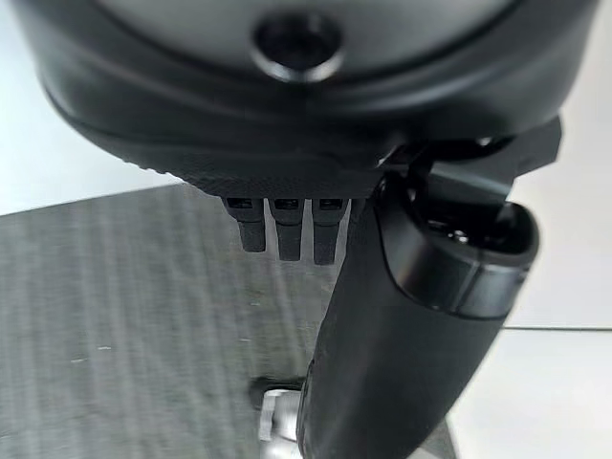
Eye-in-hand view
Q1. Farther one, point <76, 290> or point <559, 355>? Answer in a sentence.
A1. Point <76, 290> is further.

Q2. Please report the distance between the lens and point <211, 250>. Use centimeters. Roughly is fine. Tell me briefly.
A2. Depth: 56 centimetres.

Q3. depth of point <117, 408>
Use centimeters. Roughly is fine. Tell me briefly.
A3. Estimated at 50 centimetres.

Q4. How distant is point <76, 290> from point <559, 355> (centimeters)? Roughly is fine. Tell me briefly.
A4. Best guess: 72 centimetres.

Q5. What's the z-distance of point <375, 244> from the camera (centimeters)? Roughly is fine. Tell me briefly.
A5. 6 centimetres.

